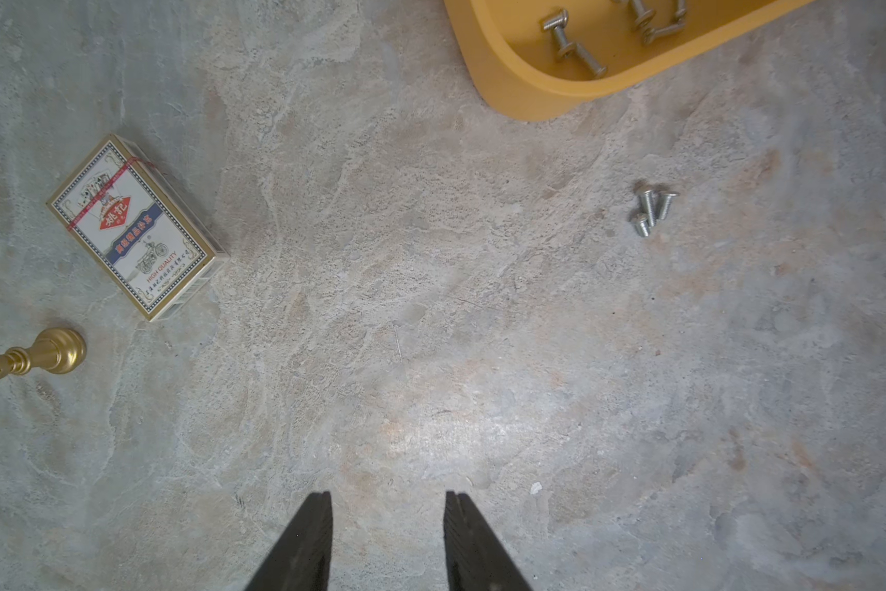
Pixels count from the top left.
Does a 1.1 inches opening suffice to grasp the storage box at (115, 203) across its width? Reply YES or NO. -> NO
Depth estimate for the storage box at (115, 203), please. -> 0.200 metres or so.
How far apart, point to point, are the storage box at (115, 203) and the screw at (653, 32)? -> That's roughly 0.316 metres.
